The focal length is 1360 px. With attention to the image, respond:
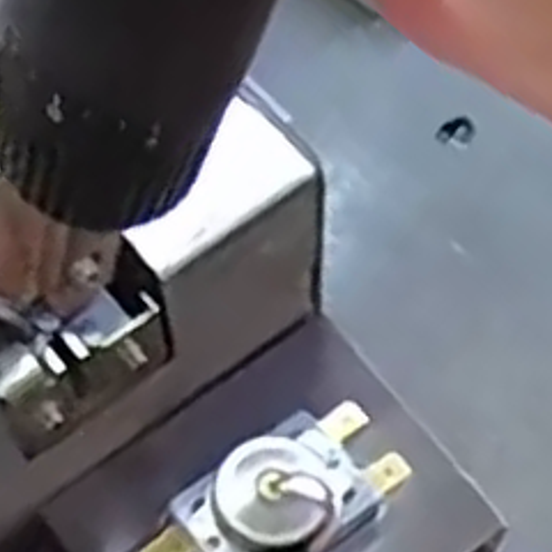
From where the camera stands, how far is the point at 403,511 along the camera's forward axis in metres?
0.296

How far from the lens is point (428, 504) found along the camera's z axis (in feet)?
0.974

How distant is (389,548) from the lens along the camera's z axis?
291 mm

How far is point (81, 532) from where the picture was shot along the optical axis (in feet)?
0.966

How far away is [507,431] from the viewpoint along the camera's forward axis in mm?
327

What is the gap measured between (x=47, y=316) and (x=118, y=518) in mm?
58

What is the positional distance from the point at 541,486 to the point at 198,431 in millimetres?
84

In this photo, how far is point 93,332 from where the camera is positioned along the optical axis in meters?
0.266

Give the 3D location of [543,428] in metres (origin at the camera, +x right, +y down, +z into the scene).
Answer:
(0.065, 0.037, 0.328)

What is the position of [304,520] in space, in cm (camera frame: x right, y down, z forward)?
(0.6, 5.1, 28.0)

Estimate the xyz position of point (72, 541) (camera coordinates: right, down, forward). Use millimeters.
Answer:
(-44, 58, 294)

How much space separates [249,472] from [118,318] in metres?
0.043

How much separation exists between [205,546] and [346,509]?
0.031 metres

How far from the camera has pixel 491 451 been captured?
0.324 m

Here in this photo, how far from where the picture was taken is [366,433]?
1.002ft

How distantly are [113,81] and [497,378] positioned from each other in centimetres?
17.1

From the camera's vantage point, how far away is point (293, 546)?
278mm
